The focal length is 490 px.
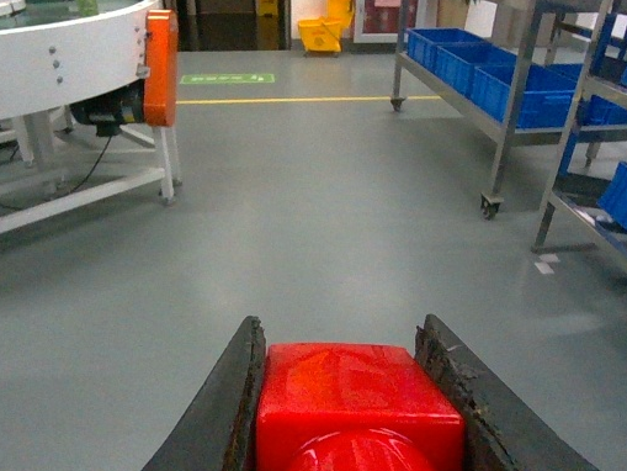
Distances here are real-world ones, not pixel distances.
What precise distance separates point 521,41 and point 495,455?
6.606 feet

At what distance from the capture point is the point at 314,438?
7.4 centimetres

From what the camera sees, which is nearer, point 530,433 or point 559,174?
point 530,433

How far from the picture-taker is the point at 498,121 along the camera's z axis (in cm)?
209.4

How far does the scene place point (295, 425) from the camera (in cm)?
7.7

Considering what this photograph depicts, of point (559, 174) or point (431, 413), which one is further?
point (559, 174)

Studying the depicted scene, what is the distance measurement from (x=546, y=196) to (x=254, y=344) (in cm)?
196.9

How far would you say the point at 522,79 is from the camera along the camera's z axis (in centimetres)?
185.2

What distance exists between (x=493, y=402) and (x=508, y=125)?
206.2 cm

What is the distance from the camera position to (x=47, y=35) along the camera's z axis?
55.83 inches

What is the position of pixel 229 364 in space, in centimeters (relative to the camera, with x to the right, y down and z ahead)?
(-1.4, 2.2, 8.3)

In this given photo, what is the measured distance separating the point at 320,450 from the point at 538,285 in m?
1.897

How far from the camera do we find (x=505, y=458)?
0.066 metres

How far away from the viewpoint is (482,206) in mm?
2196

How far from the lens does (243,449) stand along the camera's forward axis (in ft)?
0.217

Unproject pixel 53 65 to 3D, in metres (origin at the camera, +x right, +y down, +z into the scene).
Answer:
(-0.788, -0.514, 1.458)

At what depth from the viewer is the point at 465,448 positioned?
71 mm

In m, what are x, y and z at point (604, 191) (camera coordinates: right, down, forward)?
(1.088, -0.165, 1.881)

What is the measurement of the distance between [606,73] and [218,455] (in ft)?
6.268

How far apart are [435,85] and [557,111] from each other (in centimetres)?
79.6
